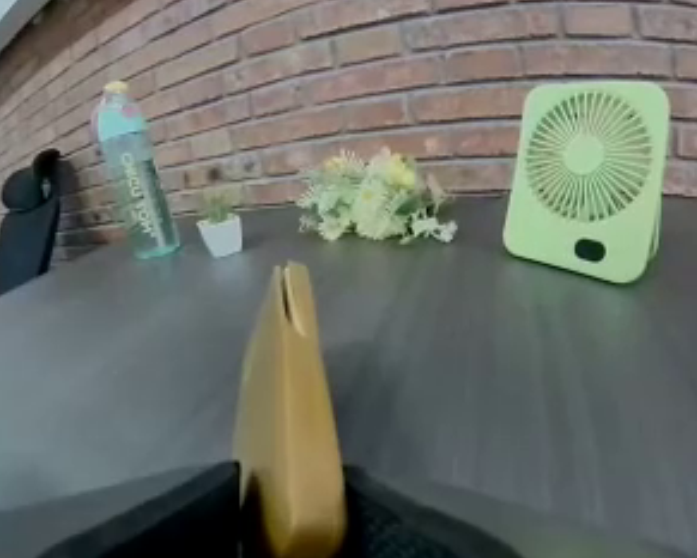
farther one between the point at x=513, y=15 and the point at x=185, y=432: the point at x=513, y=15
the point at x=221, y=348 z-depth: 25.9cm
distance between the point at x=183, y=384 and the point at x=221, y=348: 4.5cm
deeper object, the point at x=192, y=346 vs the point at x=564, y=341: the point at x=192, y=346
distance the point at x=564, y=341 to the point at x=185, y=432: 23.8cm
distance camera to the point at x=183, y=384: 22.1cm
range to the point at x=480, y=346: 22.8cm
